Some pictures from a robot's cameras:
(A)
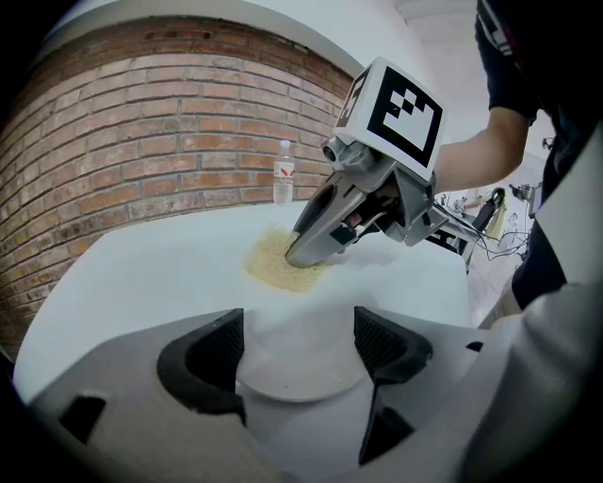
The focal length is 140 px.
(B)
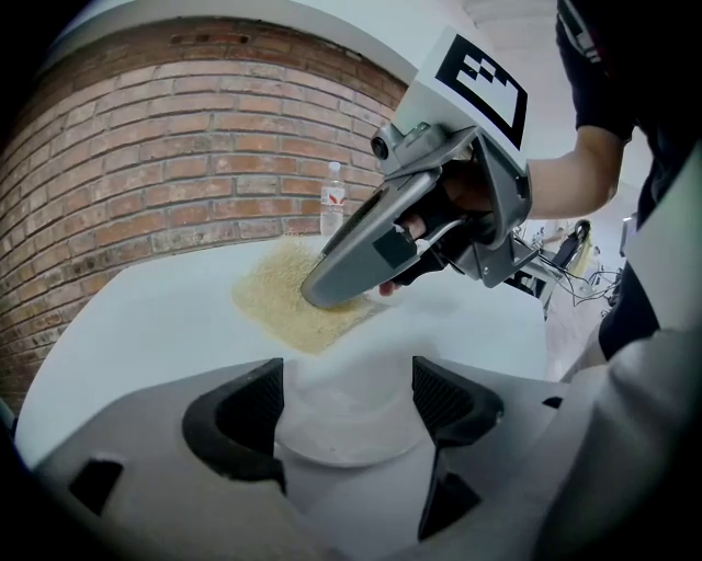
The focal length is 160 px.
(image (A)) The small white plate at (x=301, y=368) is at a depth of 7.6 cm.
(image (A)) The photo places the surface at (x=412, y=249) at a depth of 25.3 cm.
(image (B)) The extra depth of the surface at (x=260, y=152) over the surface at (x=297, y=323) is 22.1 cm.
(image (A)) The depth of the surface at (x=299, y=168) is 56.0 cm.
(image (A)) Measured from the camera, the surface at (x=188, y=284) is 13.5 cm away.
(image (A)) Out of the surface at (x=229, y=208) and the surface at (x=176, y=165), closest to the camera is the surface at (x=176, y=165).
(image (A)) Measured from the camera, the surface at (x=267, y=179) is 50.0 cm away.
